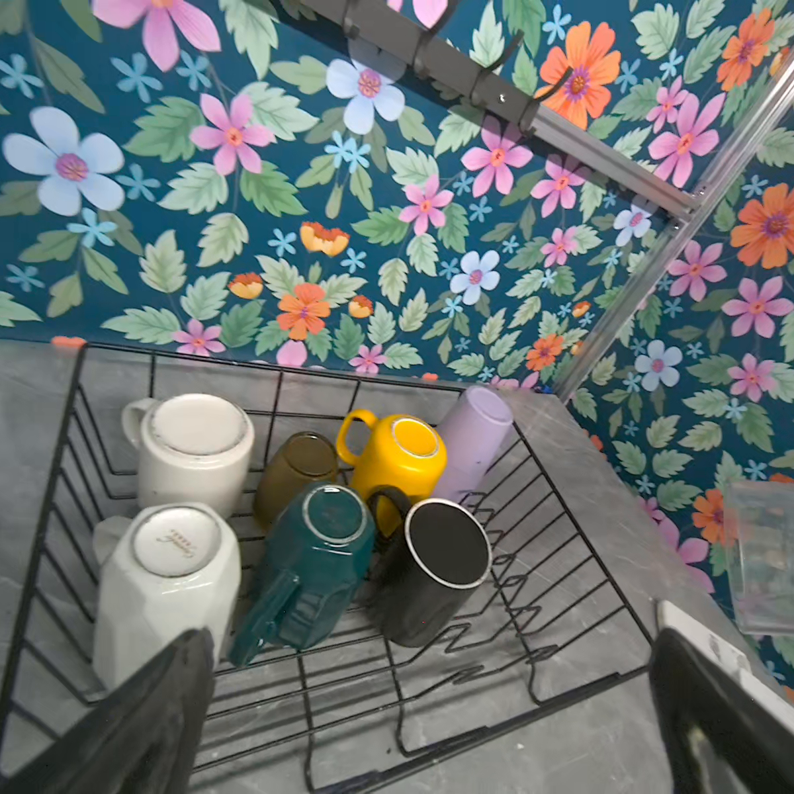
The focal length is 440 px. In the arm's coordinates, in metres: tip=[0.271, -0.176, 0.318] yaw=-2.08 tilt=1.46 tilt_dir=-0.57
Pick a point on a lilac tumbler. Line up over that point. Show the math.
Lilac tumbler: at (474, 428)
Spot straight below the gripper: below the image
Offset right in the image ≈ 0.124 m
Offset up in the image ≈ 0.324 m
Image right, in the arm's axes = (cos(yaw), sin(yaw)) = (cos(-2.08), sin(-2.08)) = (-0.487, -0.873)
Image up, in the arm's axes = (-sin(yaw), cos(yaw)) = (0.873, -0.487)
Move = offset right × image right + offset up × image up = 0.124 × (-0.487, -0.873) + 0.324 × (0.873, -0.487) = (0.222, -0.266) m
Target = tip + move = (0.271, -0.176) + (0.222, -0.266) = (0.493, -0.442) m
Distance to move = √(0.222² + (-0.266)²) = 0.346 m
Lined up before moving (within 0.02 m)? 0.346 ≥ 0.02, so no
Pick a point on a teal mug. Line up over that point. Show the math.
Teal mug: at (319, 544)
Spot straight below the gripper: below the image
Offset right in the image ≈ -0.005 m
Offset up in the image ≈ 0.150 m
Image right, in the arm's axes = (cos(yaw), sin(yaw)) = (cos(-2.08), sin(-2.08)) = (-0.487, -0.873)
Image up, in the arm's axes = (-sin(yaw), cos(yaw)) = (0.873, -0.487)
Move = offset right × image right + offset up × image up = -0.005 × (-0.487, -0.873) + 0.150 × (0.873, -0.487) = (0.133, -0.069) m
Target = tip + move = (0.271, -0.176) + (0.133, -0.069) = (0.404, -0.245) m
Distance to move = √(0.133² + (-0.069)²) = 0.150 m
Lined up before moving (within 0.02 m)? 0.150 ≥ 0.02, so no
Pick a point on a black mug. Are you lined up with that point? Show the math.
Black mug: at (439, 558)
Spot straight below the gripper: below the image
Offset right in the image ≈ 0.091 m
Offset up in the image ≈ 0.178 m
Image right, in the arm's axes = (cos(yaw), sin(yaw)) = (cos(-2.08), sin(-2.08)) = (-0.487, -0.873)
Image up, in the arm's axes = (-sin(yaw), cos(yaw)) = (0.873, -0.487)
Move = offset right × image right + offset up × image up = 0.091 × (-0.487, -0.873) + 0.178 × (0.873, -0.487) = (0.111, -0.166) m
Target = tip + move = (0.271, -0.176) + (0.111, -0.166) = (0.382, -0.342) m
Distance to move = √(0.111² + (-0.166)²) = 0.200 m
Lined up (within 0.02 m)? 0.200 ≥ 0.02, so no
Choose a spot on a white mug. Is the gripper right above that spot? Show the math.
White mug: at (191, 434)
Spot straight below the gripper: below the image
Offset right in the image ≈ -0.119 m
Offset up in the image ≈ 0.234 m
Image right, in the arm's axes = (cos(yaw), sin(yaw)) = (cos(-2.08), sin(-2.08)) = (-0.487, -0.873)
Image up, in the arm's axes = (-sin(yaw), cos(yaw)) = (0.873, -0.487)
Move = offset right × image right + offset up × image up = -0.119 × (-0.487, -0.873) + 0.234 × (0.873, -0.487) = (0.262, -0.010) m
Target = tip + move = (0.271, -0.176) + (0.262, -0.010) = (0.533, -0.186) m
Distance to move = √(0.262² + (-0.010)²) = 0.262 m
Lined up (within 0.02 m)? 0.262 ≥ 0.02, so no
